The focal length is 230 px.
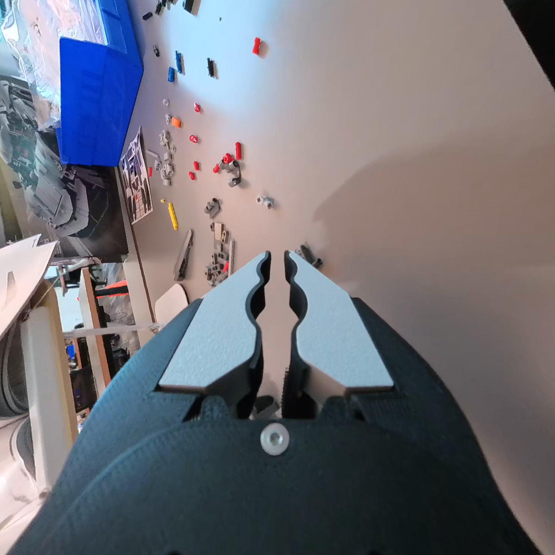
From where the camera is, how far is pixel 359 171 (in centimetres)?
15.0

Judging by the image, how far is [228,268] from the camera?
0.875 feet

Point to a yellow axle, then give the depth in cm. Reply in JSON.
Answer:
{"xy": [172, 216], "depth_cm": 35.8}

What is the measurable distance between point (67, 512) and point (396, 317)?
0.153 m

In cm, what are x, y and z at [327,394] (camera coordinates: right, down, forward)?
(1.4, 3.3, 6.6)

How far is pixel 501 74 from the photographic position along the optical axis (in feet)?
0.332

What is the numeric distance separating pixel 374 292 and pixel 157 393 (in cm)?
13.3

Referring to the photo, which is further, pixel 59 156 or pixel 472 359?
pixel 59 156

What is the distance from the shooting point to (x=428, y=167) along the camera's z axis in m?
0.124

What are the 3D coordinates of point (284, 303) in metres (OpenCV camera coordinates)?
(0.006, 0.024, 0.214)

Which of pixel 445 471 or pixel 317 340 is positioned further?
pixel 317 340

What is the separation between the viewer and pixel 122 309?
4.058m

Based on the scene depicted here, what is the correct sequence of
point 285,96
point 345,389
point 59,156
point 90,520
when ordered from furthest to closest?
point 59,156 → point 285,96 → point 345,389 → point 90,520

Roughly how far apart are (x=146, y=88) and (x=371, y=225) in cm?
45.0

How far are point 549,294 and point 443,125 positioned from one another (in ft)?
0.300

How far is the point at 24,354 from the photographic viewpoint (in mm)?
263

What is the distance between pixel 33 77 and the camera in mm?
433

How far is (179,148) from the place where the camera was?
12.73 inches
